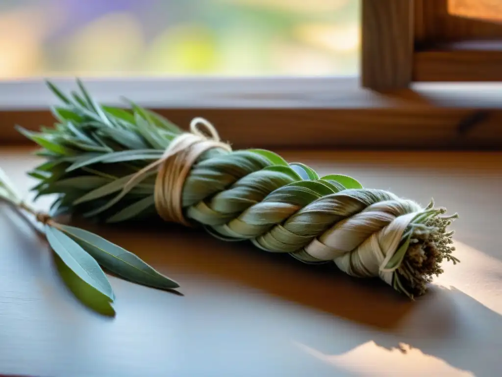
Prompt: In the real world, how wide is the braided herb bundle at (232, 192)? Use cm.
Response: 3.7 centimetres

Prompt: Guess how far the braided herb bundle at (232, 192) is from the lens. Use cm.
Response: 35.4 centimetres

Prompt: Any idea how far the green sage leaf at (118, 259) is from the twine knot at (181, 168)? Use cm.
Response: 4.7 centimetres

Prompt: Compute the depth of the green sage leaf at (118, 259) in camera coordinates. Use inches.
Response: 13.9 inches

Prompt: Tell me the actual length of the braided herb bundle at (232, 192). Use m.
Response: 0.183 metres

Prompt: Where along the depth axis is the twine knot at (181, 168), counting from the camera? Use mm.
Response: 372 millimetres

